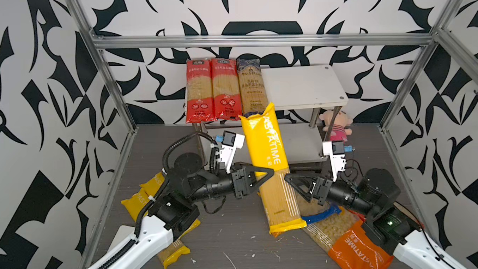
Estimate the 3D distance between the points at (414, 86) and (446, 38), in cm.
23.5
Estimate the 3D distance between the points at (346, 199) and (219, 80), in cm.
51.3
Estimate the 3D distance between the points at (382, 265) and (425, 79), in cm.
70.4
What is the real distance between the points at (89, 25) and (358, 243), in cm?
114.9
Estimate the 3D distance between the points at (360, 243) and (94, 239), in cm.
91.0
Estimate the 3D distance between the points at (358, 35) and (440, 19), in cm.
25.9
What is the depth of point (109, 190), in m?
1.084
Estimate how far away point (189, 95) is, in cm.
81.6
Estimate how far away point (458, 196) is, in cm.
85.7
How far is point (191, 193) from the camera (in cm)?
54.4
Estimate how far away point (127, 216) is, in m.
0.945
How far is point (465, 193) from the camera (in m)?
0.831
